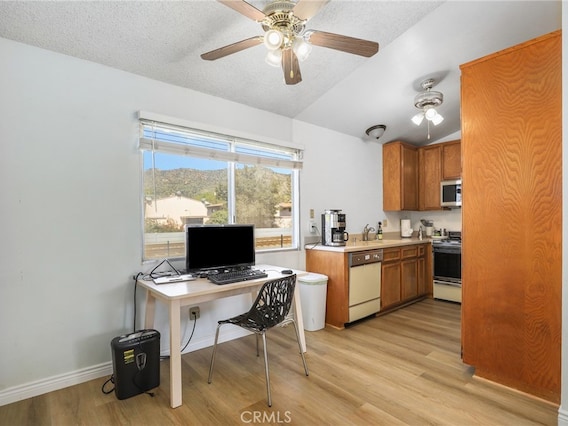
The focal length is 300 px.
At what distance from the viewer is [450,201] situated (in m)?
4.37

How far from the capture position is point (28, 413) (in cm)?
194

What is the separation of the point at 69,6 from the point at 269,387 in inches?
109

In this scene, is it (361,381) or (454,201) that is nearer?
(361,381)

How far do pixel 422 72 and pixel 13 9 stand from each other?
3253 millimetres

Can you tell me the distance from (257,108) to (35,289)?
8.08ft

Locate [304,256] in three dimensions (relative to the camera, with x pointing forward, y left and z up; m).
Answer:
(3.66, -0.25, -0.53)

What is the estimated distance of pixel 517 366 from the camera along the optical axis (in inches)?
77.8

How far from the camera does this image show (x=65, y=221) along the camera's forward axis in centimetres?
225

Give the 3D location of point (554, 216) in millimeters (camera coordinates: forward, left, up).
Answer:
(1819, -1695, -22)

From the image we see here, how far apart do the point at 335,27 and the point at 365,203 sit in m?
2.61

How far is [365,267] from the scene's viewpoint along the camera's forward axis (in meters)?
3.44

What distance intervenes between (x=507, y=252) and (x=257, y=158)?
231 centimetres

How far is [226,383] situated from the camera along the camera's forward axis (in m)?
2.23

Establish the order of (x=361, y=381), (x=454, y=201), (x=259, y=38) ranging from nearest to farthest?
(x=259, y=38), (x=361, y=381), (x=454, y=201)

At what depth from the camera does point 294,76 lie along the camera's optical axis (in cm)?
202

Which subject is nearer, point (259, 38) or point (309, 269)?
point (259, 38)

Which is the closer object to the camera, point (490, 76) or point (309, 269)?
point (490, 76)

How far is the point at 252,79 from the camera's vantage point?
9.28 feet

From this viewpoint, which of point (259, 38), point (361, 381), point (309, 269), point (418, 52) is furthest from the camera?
point (309, 269)

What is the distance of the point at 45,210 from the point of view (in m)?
2.18

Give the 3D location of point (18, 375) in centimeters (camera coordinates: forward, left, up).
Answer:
(209, 177, -108)

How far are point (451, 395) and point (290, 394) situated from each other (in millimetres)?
1086
